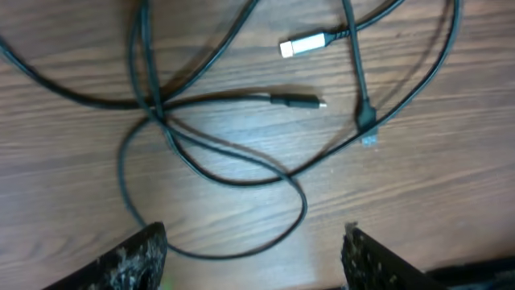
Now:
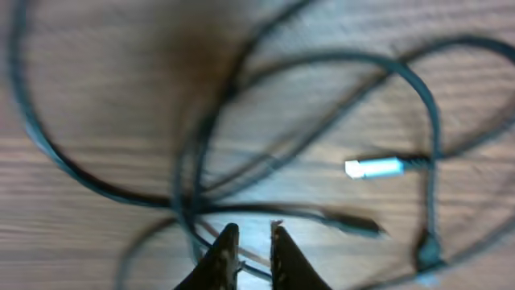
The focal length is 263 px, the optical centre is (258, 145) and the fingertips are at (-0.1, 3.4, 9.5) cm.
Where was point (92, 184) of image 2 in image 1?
[69, 97]
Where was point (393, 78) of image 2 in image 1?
out of view
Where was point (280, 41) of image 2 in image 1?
out of view
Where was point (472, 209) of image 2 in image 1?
[401, 73]
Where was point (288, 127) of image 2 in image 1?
[218, 19]
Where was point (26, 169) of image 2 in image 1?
[13, 91]
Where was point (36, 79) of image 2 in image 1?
out of view
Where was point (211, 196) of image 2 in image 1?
[171, 93]
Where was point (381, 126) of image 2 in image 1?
[303, 4]
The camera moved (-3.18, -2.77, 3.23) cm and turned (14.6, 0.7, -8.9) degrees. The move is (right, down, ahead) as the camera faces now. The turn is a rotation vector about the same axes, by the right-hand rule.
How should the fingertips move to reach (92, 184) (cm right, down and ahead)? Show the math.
Same point in image 1: (69, 97)
Lens distortion: small
Corrected for the turn = (69, 97) rotated by (-14.6, -0.7, 8.9) degrees = (74, 136)
Shift in y = 136 − 184 = -48 px
Pixels from centre = 136 − 145 = -9 px
Depth = (focal length × move down − pixels from centre × move ahead) / shift = (263 × (-2.77) − (-9) × 3.23) / (-48) = (-728.51 − (-29.07)) / (-48) = -699.44 / (-48) = 14.6 cm
Right of the camera ≈ -9.4 cm
Down from the camera ≈ 2.2 cm
Offset = (right, down, depth) − fingertips = (-9.4, 2.2, 14.6) − (-0.1, 3.4, 9.5) = (-9.3, -1.2, 5.1) cm
Between the fingers? no
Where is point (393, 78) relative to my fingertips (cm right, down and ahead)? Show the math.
Same point in image 1: out of view, so can't triangulate
Estimated depth ≈ 13.1 cm
Right of the camera = (x − centre x) × depth / focal length = (393 − 258) × 13.1 / 263 = 6.7 cm
Down from the camera = (y − centre y) × depth / focal length = (78 − 145) × 13.1 / 263 = -3.3 cm
Offset = (right, down, depth) − fingertips = (6.7, -3.3, 13.1) − (-0.1, 3.4, 9.5) = (6.8, -6.7, 3.6) cm
Between the fingers? no
